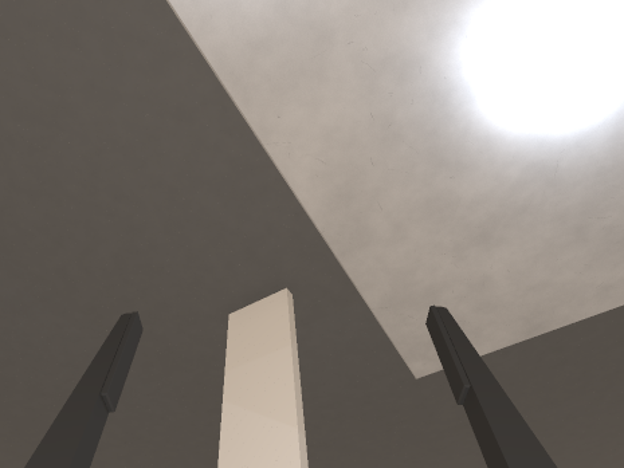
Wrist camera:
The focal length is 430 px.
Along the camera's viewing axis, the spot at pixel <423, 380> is two hundred twenty-one centimetres out.
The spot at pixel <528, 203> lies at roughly forty-four centimetres from the camera.
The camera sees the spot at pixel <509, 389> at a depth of two hundred thirty-three centimetres.
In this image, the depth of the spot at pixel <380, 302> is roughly fifty centimetres.
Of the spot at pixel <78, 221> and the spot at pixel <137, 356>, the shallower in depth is the spot at pixel <78, 221>.
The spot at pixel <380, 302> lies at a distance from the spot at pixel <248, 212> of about one hundred seven centimetres.
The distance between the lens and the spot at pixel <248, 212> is one hundred fifty-one centimetres.
